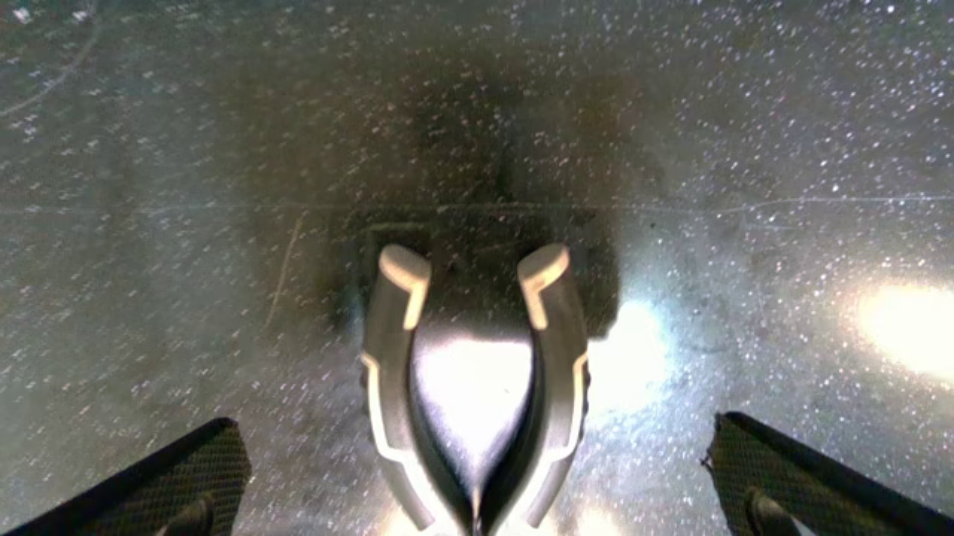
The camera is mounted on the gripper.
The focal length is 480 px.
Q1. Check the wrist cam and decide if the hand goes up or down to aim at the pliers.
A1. down

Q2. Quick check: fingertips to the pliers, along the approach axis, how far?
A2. 0.015 metres

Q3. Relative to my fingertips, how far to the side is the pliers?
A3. 0.011 metres right

